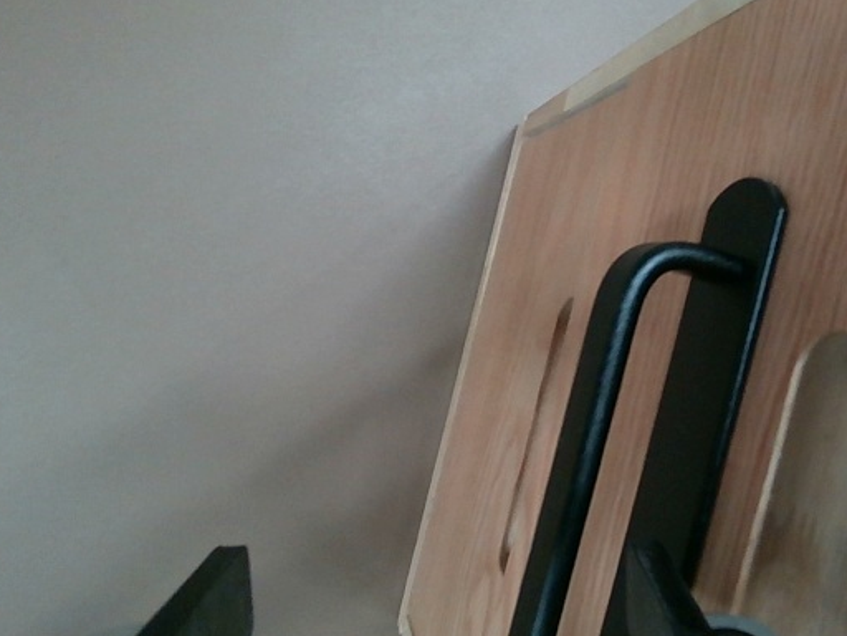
**What move do the gripper fingers need, in their own frame, to reach the handle bar at (586, 474)? Use centimetres.**
Using the gripper's own axes, the move from the fingertips to the handle bar at (586, 474) is 3.7cm to the right, 1.5cm up and 0.5cm back.

**How big is the sideways gap from the hand to the top drawer at (728, 274), and which way? Use centimetres.**
The side offset from the fingertips to the top drawer at (728, 274) works out to 7.3cm to the right.

**Determine the vertical component, in the gripper camera image, of the top drawer at (728, 274)'s offset from the gripper's pointing line. Use centimetres.**
Relative to where the jaws point in the wrist view, the top drawer at (728, 274) is 6.3cm up.

**How far from the camera would you say the top drawer at (728, 274) is? Use centimetres.**
Measured from the camera, the top drawer at (728, 274) is 15.9cm away.

